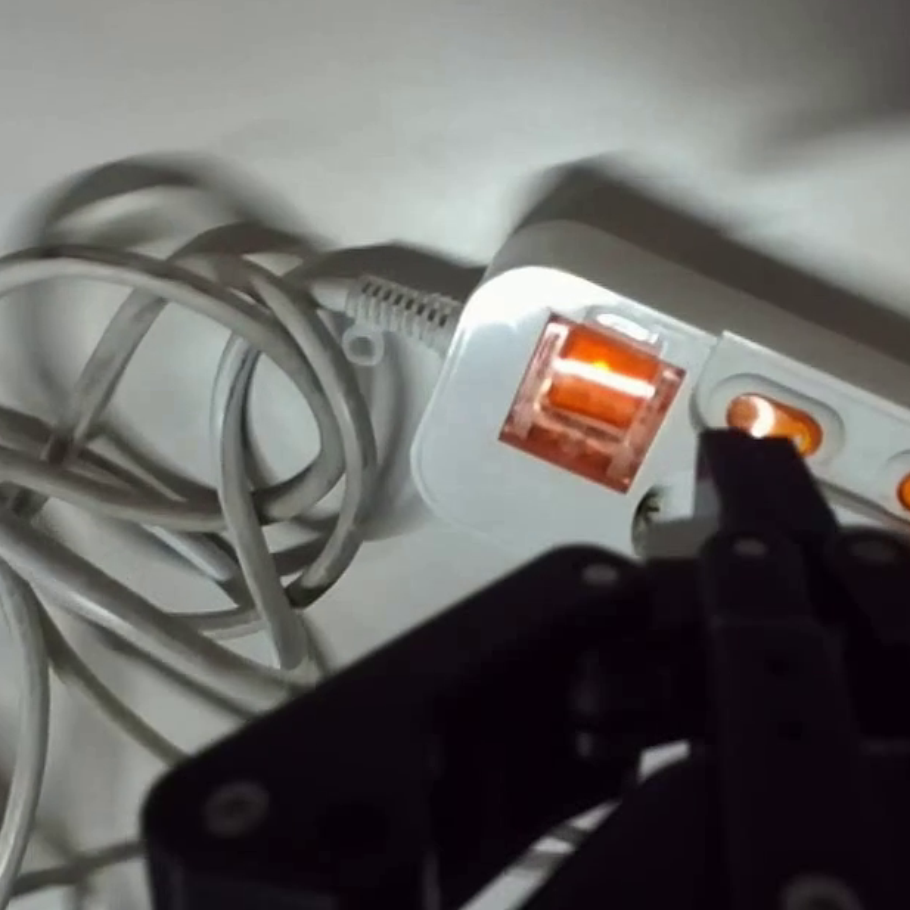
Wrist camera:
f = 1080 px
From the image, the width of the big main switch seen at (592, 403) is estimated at 3.2cm.
